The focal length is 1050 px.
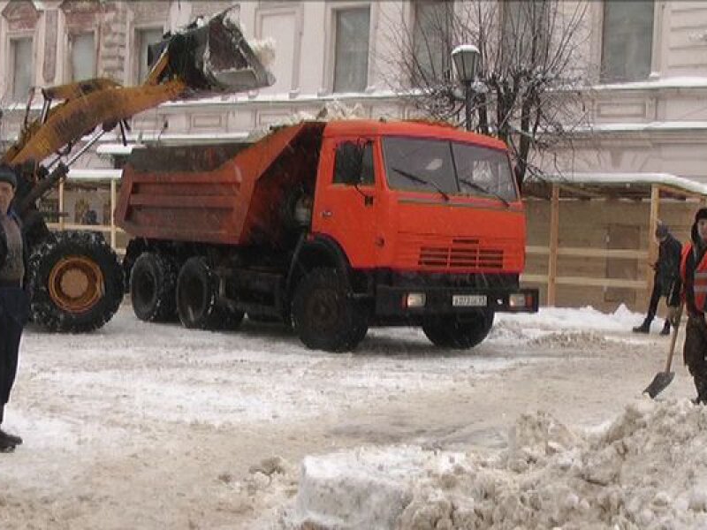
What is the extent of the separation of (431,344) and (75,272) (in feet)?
15.2

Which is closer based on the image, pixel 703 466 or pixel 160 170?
pixel 703 466

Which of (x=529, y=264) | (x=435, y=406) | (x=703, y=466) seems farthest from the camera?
(x=529, y=264)

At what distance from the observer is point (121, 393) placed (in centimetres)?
876

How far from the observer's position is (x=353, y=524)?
16.3 feet

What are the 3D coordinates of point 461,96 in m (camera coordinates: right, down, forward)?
(1.85, -2.87, 17.95)

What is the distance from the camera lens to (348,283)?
1162cm

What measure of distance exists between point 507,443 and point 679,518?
1641 mm

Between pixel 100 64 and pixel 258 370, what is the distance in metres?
22.6

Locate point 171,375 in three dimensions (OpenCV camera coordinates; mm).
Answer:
(-1699, 1032, 9811)

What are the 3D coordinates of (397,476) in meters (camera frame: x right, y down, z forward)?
(0.22, 1.05, 5.20)

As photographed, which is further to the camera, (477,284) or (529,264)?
(529,264)

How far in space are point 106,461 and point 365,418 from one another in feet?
7.66

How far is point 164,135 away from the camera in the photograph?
28.7 m

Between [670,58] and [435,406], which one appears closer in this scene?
[435,406]

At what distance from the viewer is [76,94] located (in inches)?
539

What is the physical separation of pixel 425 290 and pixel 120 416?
4.48 metres

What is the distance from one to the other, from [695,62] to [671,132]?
1.65 m

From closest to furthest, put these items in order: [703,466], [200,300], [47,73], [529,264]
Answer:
[703,466]
[200,300]
[529,264]
[47,73]

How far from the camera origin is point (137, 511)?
18.3ft

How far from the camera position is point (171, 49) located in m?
13.9

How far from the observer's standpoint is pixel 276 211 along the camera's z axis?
42.9ft

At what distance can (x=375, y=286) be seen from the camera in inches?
450
